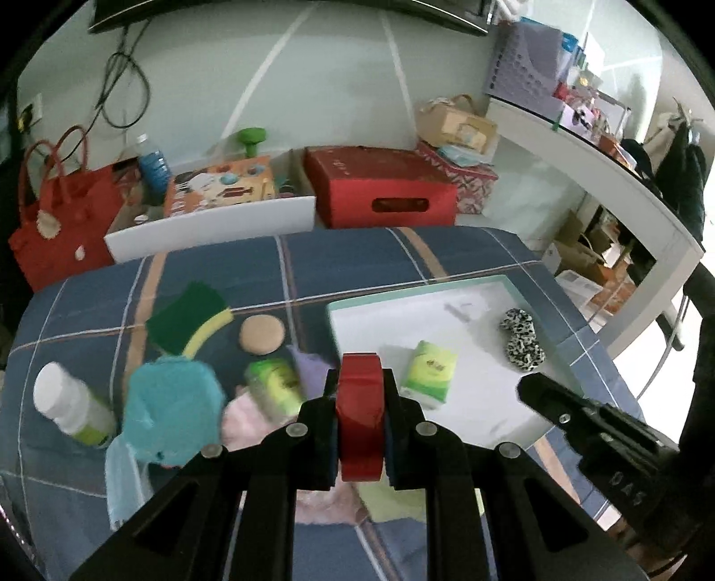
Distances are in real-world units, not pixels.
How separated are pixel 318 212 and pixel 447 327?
1.317ft

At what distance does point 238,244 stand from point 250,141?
0.329 m

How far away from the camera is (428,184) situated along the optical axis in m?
0.580

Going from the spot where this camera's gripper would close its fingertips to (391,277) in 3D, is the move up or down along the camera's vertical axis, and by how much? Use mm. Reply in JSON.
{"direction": "up", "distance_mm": 78}

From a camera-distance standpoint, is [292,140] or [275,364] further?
[292,140]

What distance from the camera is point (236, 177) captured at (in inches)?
18.96

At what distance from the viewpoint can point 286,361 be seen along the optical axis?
26.4 centimetres

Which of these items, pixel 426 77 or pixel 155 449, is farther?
pixel 426 77

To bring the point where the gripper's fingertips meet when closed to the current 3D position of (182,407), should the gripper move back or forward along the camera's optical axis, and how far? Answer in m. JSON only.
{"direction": "forward", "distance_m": 0.025}

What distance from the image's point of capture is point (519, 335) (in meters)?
0.317

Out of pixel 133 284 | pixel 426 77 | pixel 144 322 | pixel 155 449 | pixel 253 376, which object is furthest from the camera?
pixel 426 77

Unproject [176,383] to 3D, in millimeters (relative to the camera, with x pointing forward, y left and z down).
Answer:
(165, 133, 56)

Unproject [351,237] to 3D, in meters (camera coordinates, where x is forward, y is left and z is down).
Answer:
(0.452, 0.008, -0.117)

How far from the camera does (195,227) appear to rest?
397 mm

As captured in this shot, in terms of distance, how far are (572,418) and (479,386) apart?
198 millimetres

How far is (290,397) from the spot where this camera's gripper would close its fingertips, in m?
0.120

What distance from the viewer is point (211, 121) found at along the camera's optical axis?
49.8 centimetres

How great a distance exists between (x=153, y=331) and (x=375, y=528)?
1.000 ft

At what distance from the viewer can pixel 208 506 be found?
46mm

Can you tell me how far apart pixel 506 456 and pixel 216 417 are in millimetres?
190

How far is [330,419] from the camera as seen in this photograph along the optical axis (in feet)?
0.282

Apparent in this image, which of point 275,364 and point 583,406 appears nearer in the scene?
point 583,406

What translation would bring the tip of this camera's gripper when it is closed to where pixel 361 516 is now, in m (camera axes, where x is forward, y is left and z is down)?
(0.051, -0.005, 0.140)

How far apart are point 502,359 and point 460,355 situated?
0.213 ft

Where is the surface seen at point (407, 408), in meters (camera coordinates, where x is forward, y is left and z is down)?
(0.092, -0.018, 0.036)

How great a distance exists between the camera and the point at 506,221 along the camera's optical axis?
1172 millimetres

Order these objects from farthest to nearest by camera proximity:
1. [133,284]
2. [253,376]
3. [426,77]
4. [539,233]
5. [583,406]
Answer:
[539,233], [426,77], [133,284], [253,376], [583,406]
